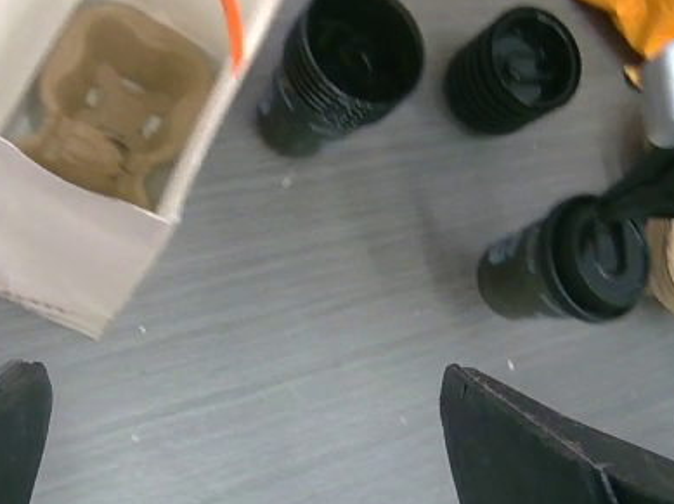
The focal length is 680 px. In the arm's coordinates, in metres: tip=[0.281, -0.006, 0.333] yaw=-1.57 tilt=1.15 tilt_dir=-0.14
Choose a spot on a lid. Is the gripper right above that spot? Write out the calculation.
Lid: pixel (600, 257)
Spot straight below the gripper: (95, 432)
Error right in the image ≈ 0.305 m
Error up in the image ≈ 0.111 m
Image right, in the arm's axes = (cos(yaw), sin(yaw)) = (cos(-1.57), sin(-1.57)) = (0.001, -1.000)
Image up, in the arm's axes = (-sin(yaw), cos(yaw)) = (1.000, 0.001)
Move = error right × image right + error up × image up = 0.305 × (0.001, -1.000) + 0.111 × (1.000, 0.001) = (0.111, -0.305) m
Target = tip + move = (0.281, -0.006) + (0.111, -0.305) = (0.392, -0.311) m
Length of the move = √(0.111² + (-0.305)²) = 0.325 m
Lined up (within 0.02 m)? 0.325 ≥ 0.02, so no
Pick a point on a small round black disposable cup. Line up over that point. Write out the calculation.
Small round black disposable cup: pixel (354, 52)
Spot straight below the gripper: (95, 432)
Error right in the image ≈ 0.158 m
Error up in the image ≈ 0.265 m
Image right, in the arm's axes = (cos(yaw), sin(yaw)) = (cos(-1.57), sin(-1.57)) = (0.001, -1.000)
Image up, in the arm's axes = (-sin(yaw), cos(yaw)) = (1.000, 0.001)
Move = error right × image right + error up × image up = 0.158 × (0.001, -1.000) + 0.265 × (1.000, 0.001) = (0.265, -0.158) m
Target = tip + move = (0.281, -0.006) + (0.265, -0.158) = (0.546, -0.164) m
Length of the move = √(0.265² + (-0.158)²) = 0.309 m
Lined up already (within 0.02 m)? 0.309 ≥ 0.02, so no
